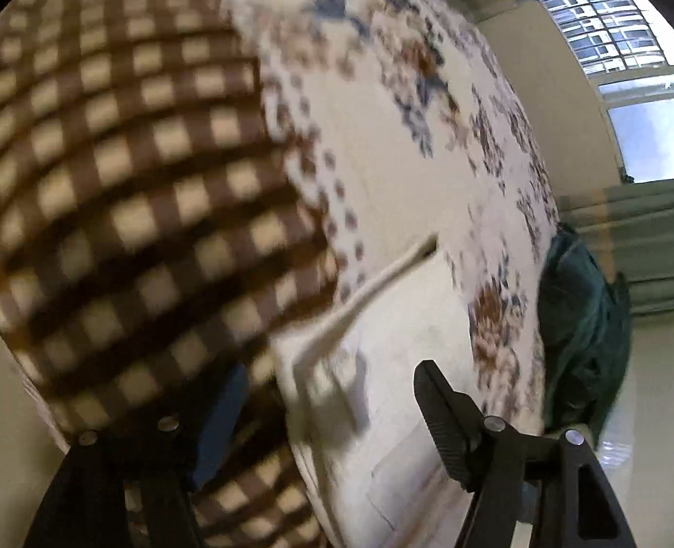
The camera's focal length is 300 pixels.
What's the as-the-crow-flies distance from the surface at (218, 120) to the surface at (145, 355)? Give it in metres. Around 0.115 m.
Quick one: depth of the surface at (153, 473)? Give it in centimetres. It's about 4.9 cm away.
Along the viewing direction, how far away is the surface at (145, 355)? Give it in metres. I'd estimate 0.098 m.
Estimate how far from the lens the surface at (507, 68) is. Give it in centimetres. 123.2 cm.
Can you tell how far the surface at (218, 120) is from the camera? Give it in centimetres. It's roughly 12.6 cm from the lens.
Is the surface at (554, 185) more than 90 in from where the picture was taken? No.
